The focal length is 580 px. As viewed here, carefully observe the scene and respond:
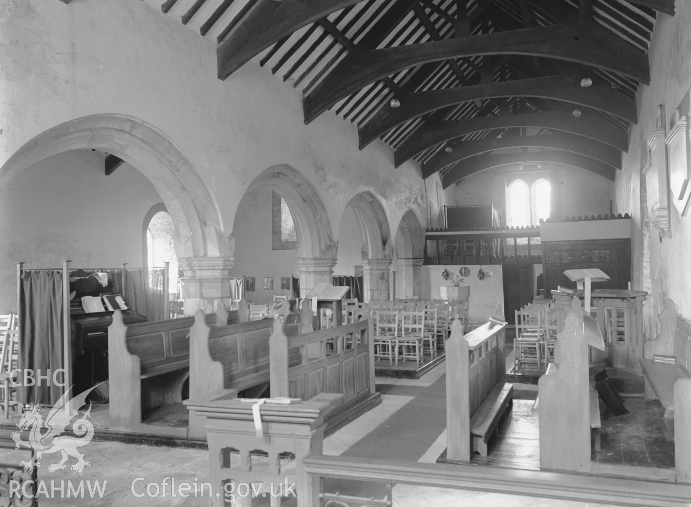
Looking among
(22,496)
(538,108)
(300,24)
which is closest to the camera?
(22,496)

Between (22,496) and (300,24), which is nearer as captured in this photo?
(22,496)

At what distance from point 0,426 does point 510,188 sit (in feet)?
60.2

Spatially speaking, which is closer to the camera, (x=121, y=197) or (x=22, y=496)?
(x=22, y=496)

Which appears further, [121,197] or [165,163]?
[121,197]

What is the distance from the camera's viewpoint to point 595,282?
12672 millimetres

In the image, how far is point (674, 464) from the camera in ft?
11.5

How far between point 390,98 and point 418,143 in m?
2.23

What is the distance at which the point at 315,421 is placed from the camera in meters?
2.23

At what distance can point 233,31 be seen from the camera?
8008mm

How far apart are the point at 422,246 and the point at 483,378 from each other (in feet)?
38.4

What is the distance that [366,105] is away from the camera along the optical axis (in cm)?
1223

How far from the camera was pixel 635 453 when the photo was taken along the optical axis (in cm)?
377

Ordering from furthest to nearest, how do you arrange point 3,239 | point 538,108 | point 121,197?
point 538,108 > point 121,197 > point 3,239

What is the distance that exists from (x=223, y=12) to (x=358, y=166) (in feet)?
17.9

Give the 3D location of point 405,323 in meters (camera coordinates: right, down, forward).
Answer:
(1.05, 1.23, 10.23)

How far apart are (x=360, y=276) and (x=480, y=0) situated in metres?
8.00

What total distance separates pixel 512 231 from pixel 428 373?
8445 millimetres

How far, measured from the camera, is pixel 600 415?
4.61 metres

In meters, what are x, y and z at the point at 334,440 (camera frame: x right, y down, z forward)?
(-0.09, 1.62, 5.03)

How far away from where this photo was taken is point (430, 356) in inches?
372

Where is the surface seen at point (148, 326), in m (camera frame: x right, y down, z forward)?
(-1.92, 0.71, 5.66)

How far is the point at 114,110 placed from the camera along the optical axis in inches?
246
